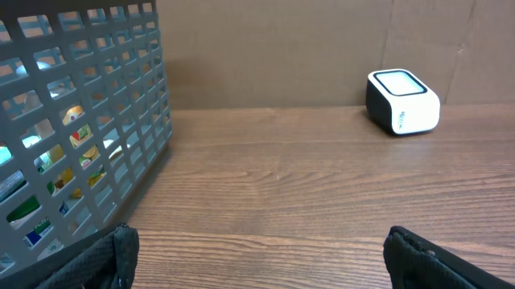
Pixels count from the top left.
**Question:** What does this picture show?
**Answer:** A wooden tabletop with a lattice-sided basket of colourful items on the left, a small white and black box-like object at the back right, and two dark gripper fingers at the bottom edge.

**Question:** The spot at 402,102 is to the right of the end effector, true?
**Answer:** yes

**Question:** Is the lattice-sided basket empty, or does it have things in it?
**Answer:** It has things in it

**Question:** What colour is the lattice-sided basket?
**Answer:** Grey

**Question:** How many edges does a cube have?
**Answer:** A cube has twelve edges.

